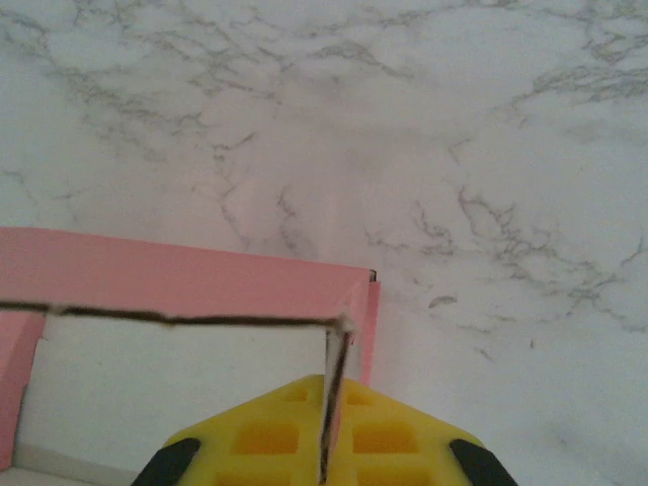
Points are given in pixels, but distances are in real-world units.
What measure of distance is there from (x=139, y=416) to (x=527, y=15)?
0.32 meters

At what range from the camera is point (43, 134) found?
0.27 meters

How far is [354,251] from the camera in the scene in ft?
0.73

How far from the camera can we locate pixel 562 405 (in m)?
0.19

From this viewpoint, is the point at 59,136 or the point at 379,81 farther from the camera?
the point at 59,136

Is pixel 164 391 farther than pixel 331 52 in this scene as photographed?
No

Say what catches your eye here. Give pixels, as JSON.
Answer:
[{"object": "box", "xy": [182, 284]}]

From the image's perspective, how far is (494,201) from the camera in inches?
8.57

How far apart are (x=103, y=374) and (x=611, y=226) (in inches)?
11.44

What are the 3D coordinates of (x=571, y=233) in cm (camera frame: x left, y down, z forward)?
(-13.1, -0.7, 20.9)

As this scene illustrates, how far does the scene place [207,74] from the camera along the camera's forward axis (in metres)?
0.26

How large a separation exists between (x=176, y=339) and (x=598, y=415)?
221mm

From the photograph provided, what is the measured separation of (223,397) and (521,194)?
19.7 centimetres

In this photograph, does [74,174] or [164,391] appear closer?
[164,391]

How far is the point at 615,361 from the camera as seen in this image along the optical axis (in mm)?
194

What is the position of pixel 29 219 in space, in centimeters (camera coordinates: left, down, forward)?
(18.9, -1.7, 25.4)

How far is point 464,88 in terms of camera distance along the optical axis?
23.3 centimetres

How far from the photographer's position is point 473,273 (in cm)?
21.2
